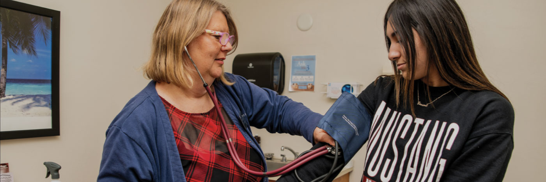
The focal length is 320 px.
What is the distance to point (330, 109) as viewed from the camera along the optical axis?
1035 mm

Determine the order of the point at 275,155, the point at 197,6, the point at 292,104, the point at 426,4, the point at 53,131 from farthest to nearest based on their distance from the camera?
the point at 275,155
the point at 53,131
the point at 292,104
the point at 197,6
the point at 426,4

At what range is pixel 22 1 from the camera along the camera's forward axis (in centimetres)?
149

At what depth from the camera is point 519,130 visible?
5.56 feet

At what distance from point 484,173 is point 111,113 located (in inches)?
73.2

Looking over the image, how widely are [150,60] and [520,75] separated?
72.0 inches

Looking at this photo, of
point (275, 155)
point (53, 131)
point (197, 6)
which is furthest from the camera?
point (275, 155)

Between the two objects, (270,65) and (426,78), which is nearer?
(426,78)

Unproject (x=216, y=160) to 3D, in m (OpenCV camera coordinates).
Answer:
(-0.17, 0.21, 0.98)

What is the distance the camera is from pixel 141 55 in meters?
2.10

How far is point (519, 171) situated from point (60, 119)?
2.41 m

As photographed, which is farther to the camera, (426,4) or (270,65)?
(270,65)

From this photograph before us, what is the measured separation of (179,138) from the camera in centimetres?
94

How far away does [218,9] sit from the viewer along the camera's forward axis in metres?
1.07

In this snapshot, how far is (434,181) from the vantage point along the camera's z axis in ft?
2.47

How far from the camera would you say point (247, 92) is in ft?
3.92

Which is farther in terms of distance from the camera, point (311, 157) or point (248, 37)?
point (248, 37)

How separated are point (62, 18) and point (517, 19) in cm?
238

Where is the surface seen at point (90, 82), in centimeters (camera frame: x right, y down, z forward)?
(-101, -5, 177)

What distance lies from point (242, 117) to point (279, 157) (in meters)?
1.38

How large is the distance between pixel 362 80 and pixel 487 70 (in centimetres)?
69

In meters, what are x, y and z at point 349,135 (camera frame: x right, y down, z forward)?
(0.23, 0.13, 0.96)

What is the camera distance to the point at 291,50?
94.5 inches
